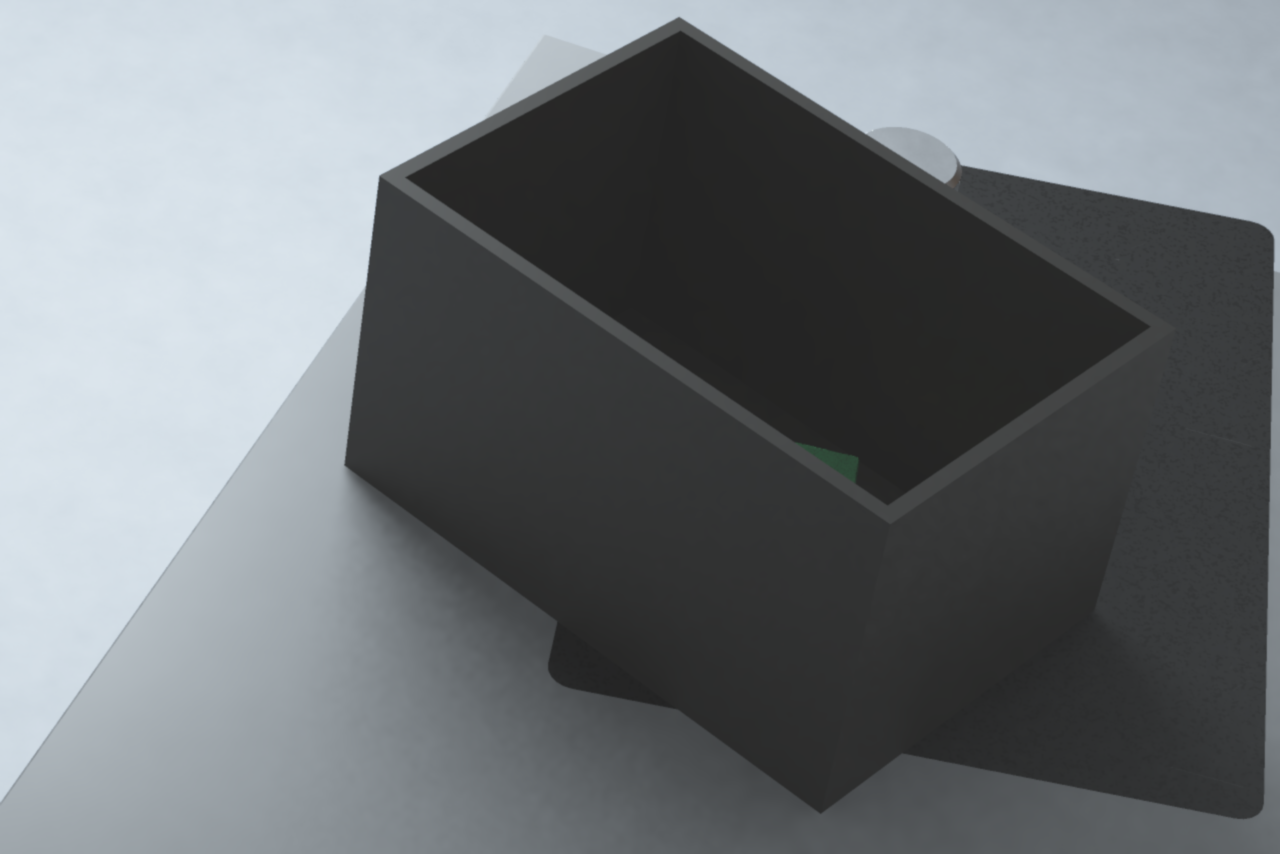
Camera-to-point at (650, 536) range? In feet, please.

roughly 7.4 feet

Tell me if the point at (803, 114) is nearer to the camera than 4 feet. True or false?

false

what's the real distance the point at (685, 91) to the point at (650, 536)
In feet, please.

roughly 1.1 feet

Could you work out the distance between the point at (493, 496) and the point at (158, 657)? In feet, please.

roughly 0.7 feet

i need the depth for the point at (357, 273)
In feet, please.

roughly 11.7 feet

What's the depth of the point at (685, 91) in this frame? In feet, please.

roughly 8.0 feet

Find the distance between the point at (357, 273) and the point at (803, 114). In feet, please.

roughly 4.0 feet

